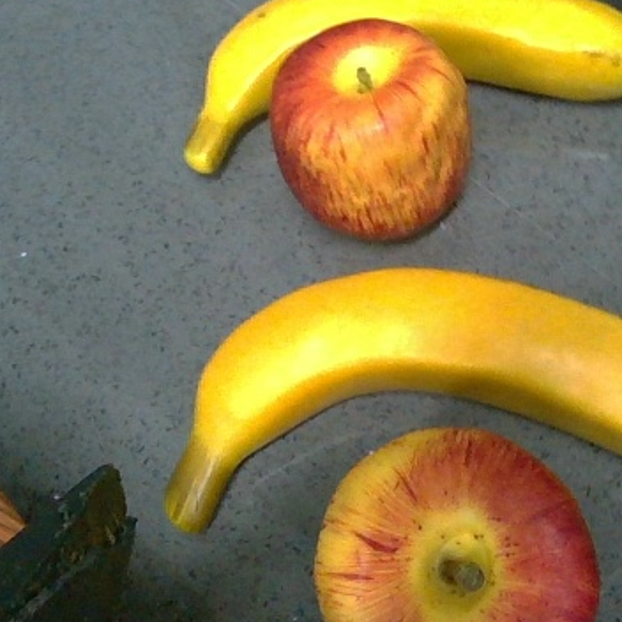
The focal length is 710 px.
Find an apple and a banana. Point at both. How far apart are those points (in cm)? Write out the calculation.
Apple: pixel (370, 115), depth ≈ 21.9 cm
Banana: pixel (527, 350), depth ≈ 20.5 cm
Difference in the image plane ≈ 8.5 cm
Depth difference = 21.9 - 20.5 = 1.4 cm
Total distance = sqrt(difference in the image plane^2 + depth difference^2) = sqrt(8.5^2 + 1.4^2) = 8.6 cm
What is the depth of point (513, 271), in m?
0.258
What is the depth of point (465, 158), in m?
0.246
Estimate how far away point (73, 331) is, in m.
0.276
